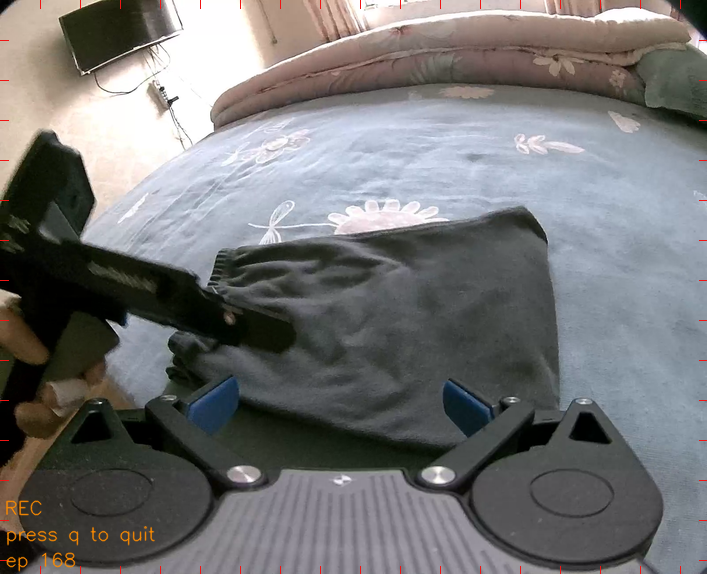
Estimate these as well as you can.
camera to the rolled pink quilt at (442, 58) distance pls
About 0.715 metres.
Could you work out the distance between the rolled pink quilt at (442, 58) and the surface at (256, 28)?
Looks like 1.992 metres.
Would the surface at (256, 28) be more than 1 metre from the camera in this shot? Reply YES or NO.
YES
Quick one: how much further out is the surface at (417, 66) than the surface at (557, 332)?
Close to 0.566 metres.
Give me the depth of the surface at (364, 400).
About 0.190 metres from the camera.
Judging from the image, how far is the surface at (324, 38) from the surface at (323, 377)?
Roughly 2.740 metres.
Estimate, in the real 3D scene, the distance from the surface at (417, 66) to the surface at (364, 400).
roughly 0.964 metres
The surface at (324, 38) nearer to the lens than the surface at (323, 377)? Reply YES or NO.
NO
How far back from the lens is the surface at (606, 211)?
About 0.262 metres.
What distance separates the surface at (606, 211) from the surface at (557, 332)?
I'd say 0.187 metres.
